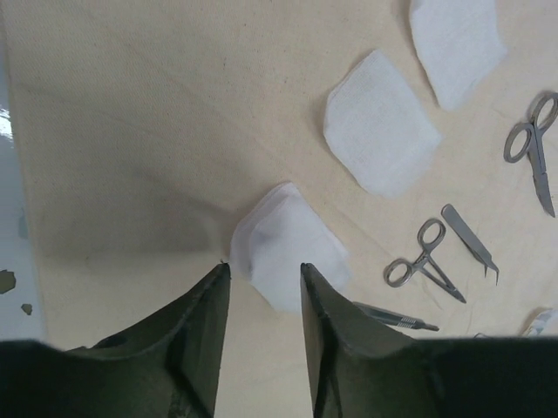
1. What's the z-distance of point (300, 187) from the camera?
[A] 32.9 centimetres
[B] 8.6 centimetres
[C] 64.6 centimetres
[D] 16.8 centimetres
[D] 16.8 centimetres
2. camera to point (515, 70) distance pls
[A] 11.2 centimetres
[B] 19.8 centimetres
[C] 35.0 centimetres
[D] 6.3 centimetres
[B] 19.8 centimetres
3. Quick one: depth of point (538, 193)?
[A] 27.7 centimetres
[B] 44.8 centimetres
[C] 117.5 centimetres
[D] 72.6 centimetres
[A] 27.7 centimetres
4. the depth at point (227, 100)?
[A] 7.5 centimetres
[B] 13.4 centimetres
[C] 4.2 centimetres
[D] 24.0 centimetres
[B] 13.4 centimetres
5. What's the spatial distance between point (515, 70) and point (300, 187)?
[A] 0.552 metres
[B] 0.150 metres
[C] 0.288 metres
[B] 0.150 metres
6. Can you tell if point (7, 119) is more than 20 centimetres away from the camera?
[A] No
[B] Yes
[A] No
